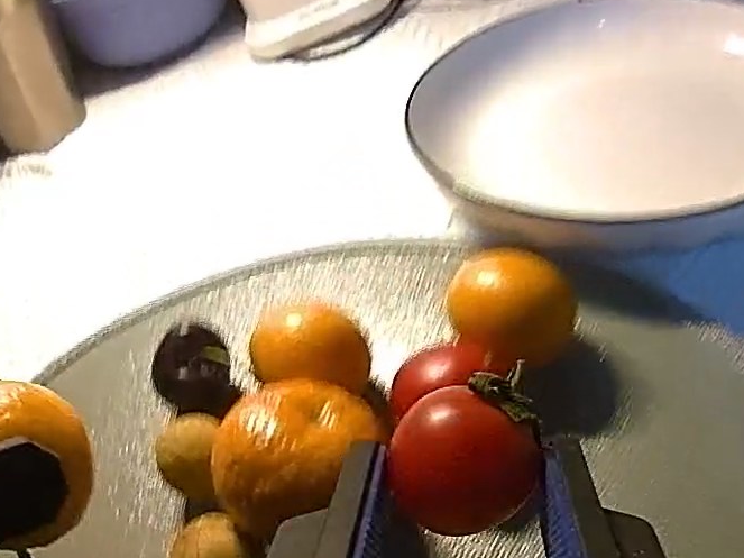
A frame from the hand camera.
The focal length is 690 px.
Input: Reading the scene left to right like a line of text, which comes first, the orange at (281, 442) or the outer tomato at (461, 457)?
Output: the orange
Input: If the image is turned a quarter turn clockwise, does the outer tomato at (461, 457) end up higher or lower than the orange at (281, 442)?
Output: lower
